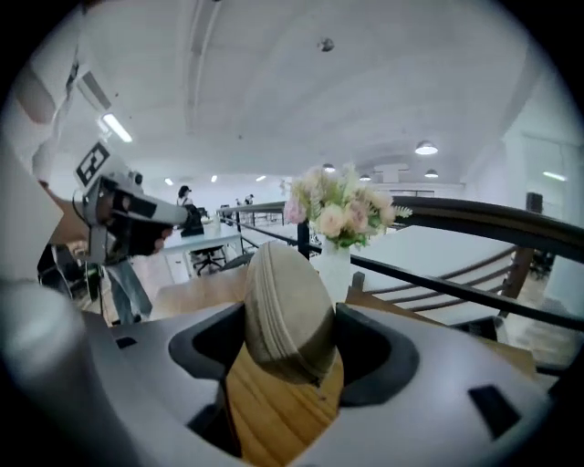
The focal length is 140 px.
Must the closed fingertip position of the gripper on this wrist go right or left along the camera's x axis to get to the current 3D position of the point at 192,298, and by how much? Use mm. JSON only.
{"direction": "left", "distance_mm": 318}

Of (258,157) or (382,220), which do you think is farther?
(258,157)

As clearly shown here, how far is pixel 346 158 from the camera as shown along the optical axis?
5223 millimetres

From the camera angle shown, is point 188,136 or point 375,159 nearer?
point 188,136

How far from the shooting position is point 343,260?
0.909ft

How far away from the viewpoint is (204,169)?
3669mm

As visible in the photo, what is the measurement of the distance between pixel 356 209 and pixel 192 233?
63.12 inches

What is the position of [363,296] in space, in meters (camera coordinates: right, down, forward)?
(0.209, 0.173, 0.351)

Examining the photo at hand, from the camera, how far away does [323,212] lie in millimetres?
197

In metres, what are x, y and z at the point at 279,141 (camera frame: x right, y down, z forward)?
(-0.377, -3.224, 4.136)

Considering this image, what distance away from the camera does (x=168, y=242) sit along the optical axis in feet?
3.655

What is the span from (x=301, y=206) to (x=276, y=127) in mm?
4538

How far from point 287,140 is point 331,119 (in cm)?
173.8

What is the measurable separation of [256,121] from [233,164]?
5.000 ft

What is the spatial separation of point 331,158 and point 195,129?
201.01 inches

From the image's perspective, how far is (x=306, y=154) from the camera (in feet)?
15.724

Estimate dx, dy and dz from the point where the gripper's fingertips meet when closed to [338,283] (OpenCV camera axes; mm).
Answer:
(114, 50, 182)

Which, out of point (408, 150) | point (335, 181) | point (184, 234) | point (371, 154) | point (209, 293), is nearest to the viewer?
point (335, 181)

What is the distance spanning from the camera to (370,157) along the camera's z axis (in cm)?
480.5

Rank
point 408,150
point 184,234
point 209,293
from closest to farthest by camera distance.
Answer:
1. point 209,293
2. point 184,234
3. point 408,150

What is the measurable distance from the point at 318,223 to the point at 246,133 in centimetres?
484.8

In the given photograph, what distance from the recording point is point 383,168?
4.701m

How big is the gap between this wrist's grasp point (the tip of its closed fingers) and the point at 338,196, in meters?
0.165

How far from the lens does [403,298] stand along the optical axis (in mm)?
1377

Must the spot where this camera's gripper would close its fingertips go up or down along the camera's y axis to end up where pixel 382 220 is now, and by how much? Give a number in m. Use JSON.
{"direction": "up", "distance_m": 0.083}

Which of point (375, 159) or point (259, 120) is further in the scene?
point (375, 159)

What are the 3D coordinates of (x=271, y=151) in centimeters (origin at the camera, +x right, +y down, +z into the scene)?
(-65.8, -289.1, 424.0)
